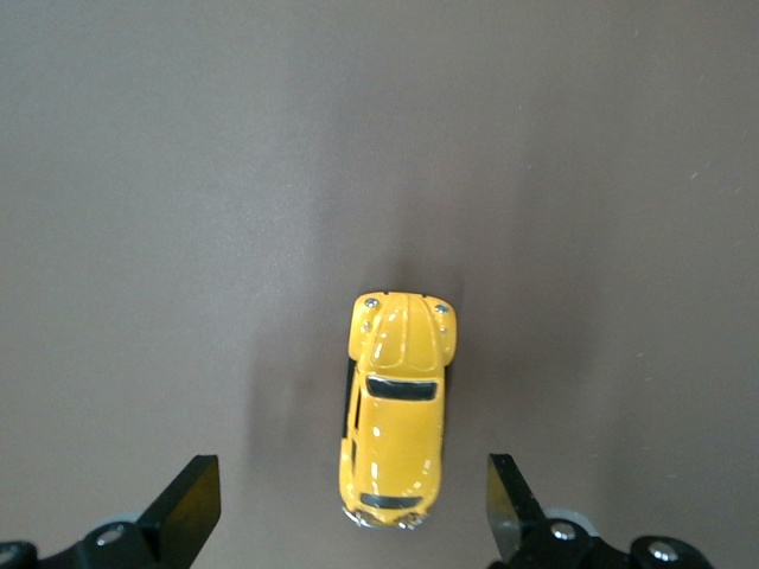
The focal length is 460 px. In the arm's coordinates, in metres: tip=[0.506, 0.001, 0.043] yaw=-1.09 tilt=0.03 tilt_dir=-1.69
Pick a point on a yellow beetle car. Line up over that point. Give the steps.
Yellow beetle car: at (401, 343)
Where the gripper would land: (356, 435)
Offset right in the picture: about 0.019 m
Offset up in the picture: about 0.037 m
Picture right, in the arm's axes = (cos(yaw), sin(yaw)) = (cos(-1.09), sin(-1.09)) = (0.462, -0.887)
Picture up, in the arm's axes = (-sin(yaw), cos(yaw)) = (0.887, 0.462)
Move = offset right * picture right + offset up * picture up = 0.019 * (0.462, -0.887) + 0.037 * (0.887, 0.462) = (0.042, 0.000) m
Goal = tip + move = (0.506, 0.001) + (0.042, 0.000) = (0.548, 0.001) m
Length of the move = sqrt(0.042^2 + 0.000^2) = 0.042 m
Lined up to begin with (within 0.02 m)? 0.042 >= 0.02, so no
